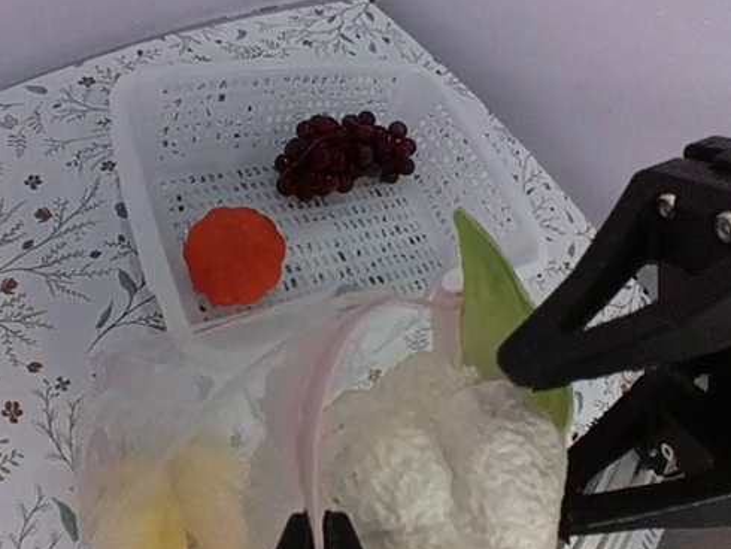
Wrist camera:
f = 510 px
Ranking the surface at 387,223 and the surface at 140,494 by distance from the camera, which comes out farther? Reply in plain English. -> The surface at 387,223 is deeper.
Ranking the surface at 32,399 and the surface at 716,428 by distance from the camera, which comes out farther? Reply in plain English. -> The surface at 32,399 is deeper.
Ranking the surface at 97,379 and the surface at 704,30 by distance from the camera, which comes out farther? Reply in plain English. -> The surface at 704,30 is deeper.
